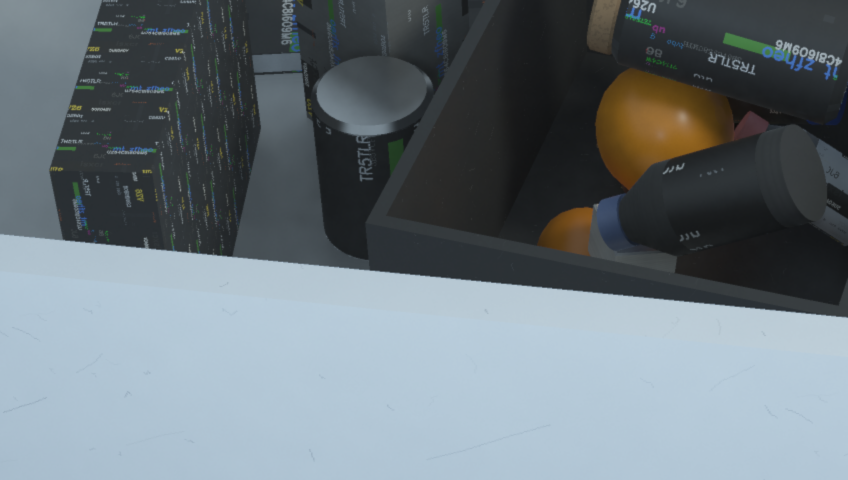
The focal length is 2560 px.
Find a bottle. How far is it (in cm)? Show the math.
Pixel: (719, 195)
Edge pixels: (599, 228), (822, 167)
Apparent span = sqrt((822 - 599)**2 + (228 - 167)**2) = 231 px
Real span ~ 12.7 cm
Depth = focal length * real span / apparent span = 2560 * 12.7 / 231 = 140.7 cm
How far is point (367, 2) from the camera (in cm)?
155.4
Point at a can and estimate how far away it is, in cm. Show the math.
Pixel: (362, 139)
Edge pixels: (323, 218), (387, 56)
Apparent span = sqrt((387 - 323)**2 + (218 - 56)**2) = 174 px
Real span ~ 11.0 cm
Depth = focal length * real span / apparent span = 2560 * 11.0 / 174 = 161.8 cm
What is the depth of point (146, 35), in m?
1.437
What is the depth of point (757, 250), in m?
1.566
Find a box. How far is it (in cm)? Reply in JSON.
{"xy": [160, 128], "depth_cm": 137.6}
